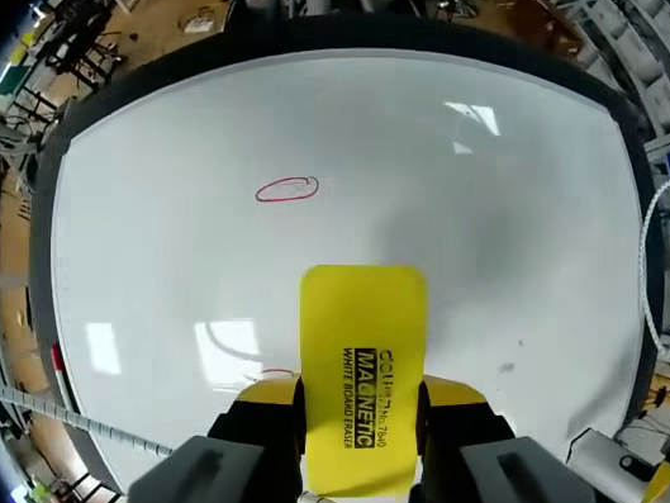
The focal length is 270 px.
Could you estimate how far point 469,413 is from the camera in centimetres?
6.3

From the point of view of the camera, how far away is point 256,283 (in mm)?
207

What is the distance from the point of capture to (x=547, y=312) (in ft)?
0.64

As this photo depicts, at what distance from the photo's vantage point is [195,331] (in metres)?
0.21

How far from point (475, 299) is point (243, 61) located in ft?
1.08

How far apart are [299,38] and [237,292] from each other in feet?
0.88

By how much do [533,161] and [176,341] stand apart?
0.39 m

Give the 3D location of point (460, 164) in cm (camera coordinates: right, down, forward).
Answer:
(10.9, -7.9, 20.8)

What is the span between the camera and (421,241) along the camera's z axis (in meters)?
0.20

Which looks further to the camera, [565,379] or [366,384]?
[565,379]

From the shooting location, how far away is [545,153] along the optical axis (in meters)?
0.21

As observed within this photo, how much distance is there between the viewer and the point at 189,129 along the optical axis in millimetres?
219

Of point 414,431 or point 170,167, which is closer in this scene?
point 414,431

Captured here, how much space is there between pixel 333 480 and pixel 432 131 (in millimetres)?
257

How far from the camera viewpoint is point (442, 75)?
8.42 inches

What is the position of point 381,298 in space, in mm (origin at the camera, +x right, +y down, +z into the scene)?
(16, 16, 90)

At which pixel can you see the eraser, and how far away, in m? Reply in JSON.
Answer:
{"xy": [364, 378], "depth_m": 0.086}
